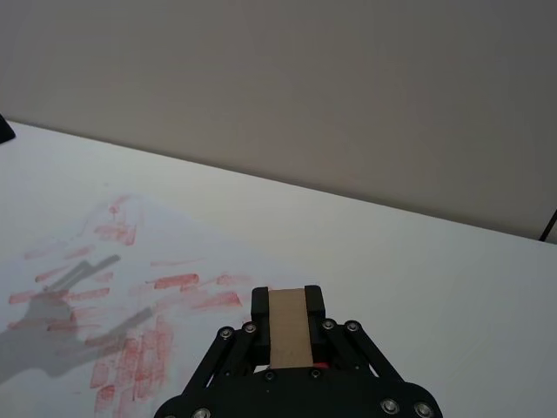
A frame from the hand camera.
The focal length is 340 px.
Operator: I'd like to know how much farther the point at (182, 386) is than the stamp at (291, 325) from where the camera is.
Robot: About 107mm
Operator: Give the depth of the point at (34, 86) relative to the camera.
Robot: About 574mm
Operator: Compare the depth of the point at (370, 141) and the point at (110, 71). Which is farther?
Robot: The point at (110, 71)
